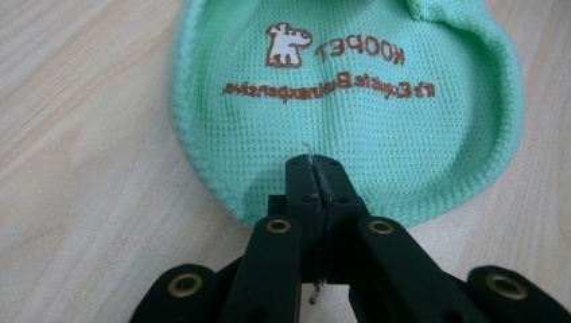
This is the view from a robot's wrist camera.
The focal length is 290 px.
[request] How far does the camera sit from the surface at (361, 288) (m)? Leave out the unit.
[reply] 0.070
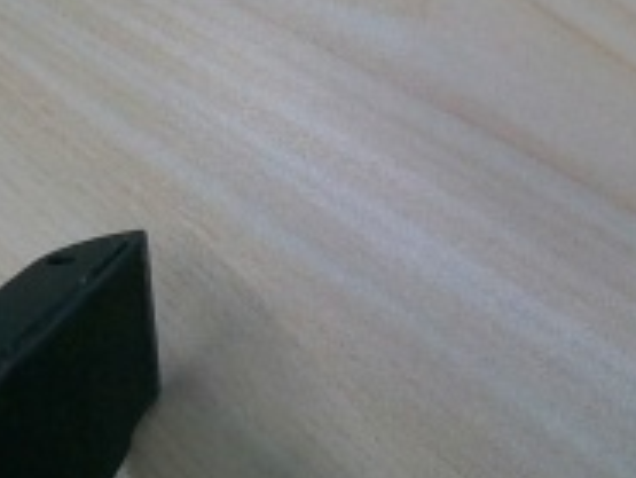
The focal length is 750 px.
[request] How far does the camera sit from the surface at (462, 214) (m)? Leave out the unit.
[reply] 0.109
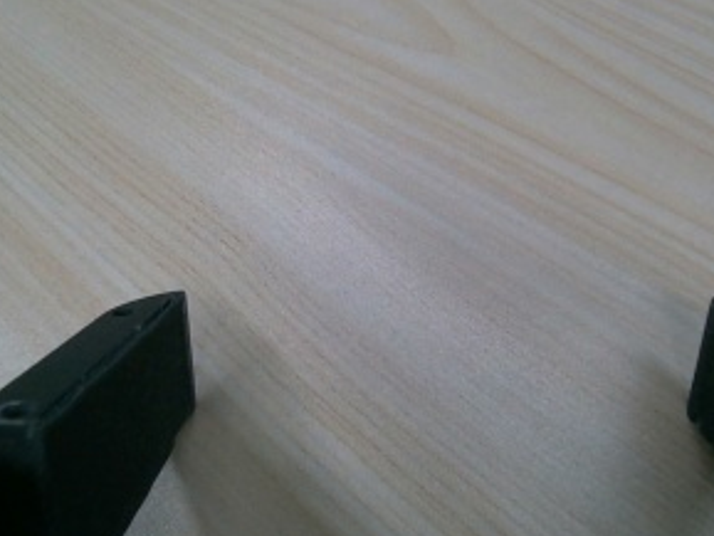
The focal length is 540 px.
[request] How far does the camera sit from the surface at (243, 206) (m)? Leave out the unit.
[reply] 0.120
